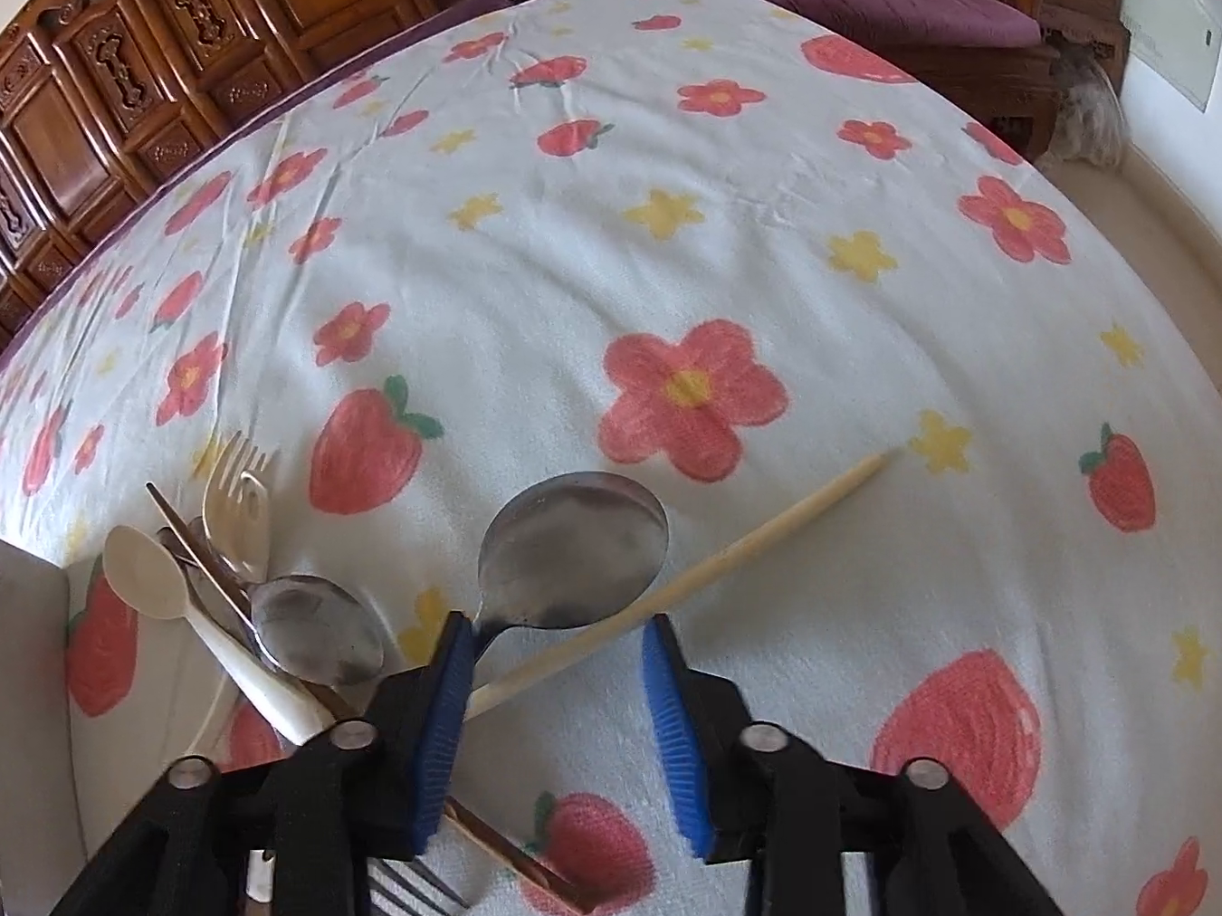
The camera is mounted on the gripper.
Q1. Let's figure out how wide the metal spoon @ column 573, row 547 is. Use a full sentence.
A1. In reality, the metal spoon @ column 573, row 547 is 49 mm wide.

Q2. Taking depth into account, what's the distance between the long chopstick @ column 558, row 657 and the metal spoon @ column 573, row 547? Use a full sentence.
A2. The distance of the long chopstick @ column 558, row 657 from the metal spoon @ column 573, row 547 is about 27 mm.

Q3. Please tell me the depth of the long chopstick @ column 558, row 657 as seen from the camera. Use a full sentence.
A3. The camera is separated from the long chopstick @ column 558, row 657 by 131 mm.

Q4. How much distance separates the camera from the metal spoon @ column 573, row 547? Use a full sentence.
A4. From where the picture was taken, the metal spoon @ column 573, row 547 is about 138 mm away.

